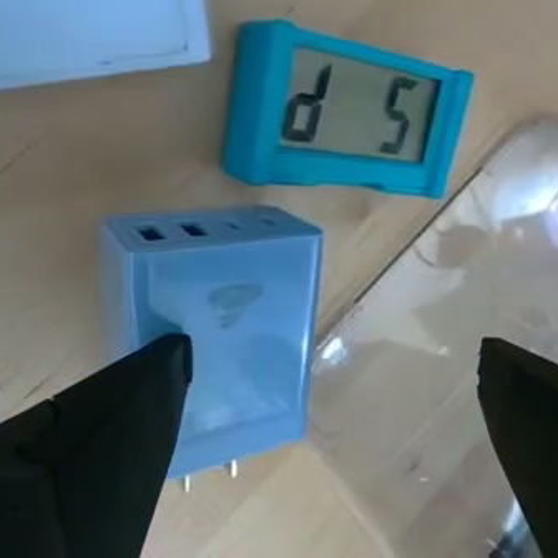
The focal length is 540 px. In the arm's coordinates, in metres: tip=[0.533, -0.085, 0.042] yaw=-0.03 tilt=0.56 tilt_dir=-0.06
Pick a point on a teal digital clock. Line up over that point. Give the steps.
Teal digital clock: at (349, 110)
Going straight down, the gripper lands at: (292, 332)
Error right in the picture: about 0.027 m
Error up in the picture: about 0.046 m
Picture right, in the arm's axes = (cos(yaw), sin(yaw)) = (cos(-0.03), sin(-0.03)) = (1.000, -0.030)
Picture up, in the arm's axes = (-sin(yaw), cos(yaw)) = (0.030, 1.000)
Move = error right * picture right + error up * picture up = 0.027 * (1.000, -0.030) + 0.046 * (0.030, 1.000) = (0.028, 0.045) m
New position = tip + move = (0.533, -0.085) + (0.028, 0.045) = (0.561, -0.040) m
Distance to move = sqrt(0.028^2 + 0.045^2) = 0.053 m
Lined up before the move (within 0.02 m)? 0.053 >= 0.02, so no
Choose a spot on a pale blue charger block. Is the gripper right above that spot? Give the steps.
Pale blue charger block: at (216, 334)
Going straight down, the gripper lands at: (292, 332)
Error right in the picture: about -0.019 m
Error up in the picture: about 0.005 m
Picture right, in the arm's axes = (cos(yaw), sin(yaw)) = (cos(-0.03), sin(-0.03)) = (1.000, -0.030)
Picture up, in the arm's axes = (-sin(yaw), cos(yaw)) = (0.030, 1.000)
Move = error right * picture right + error up * picture up = -0.019 * (1.000, -0.030) + 0.005 * (0.030, 1.000) = (-0.019, 0.006) m
New position = tip + move = (0.533, -0.085) + (-0.019, 0.006) = (0.514, -0.079) m
Distance to move = sqrt((-0.019)^2 + 0.006^2) = 0.01992 m
Lined up (within 0.02 m)? 0.01992 < 0.02, so yes
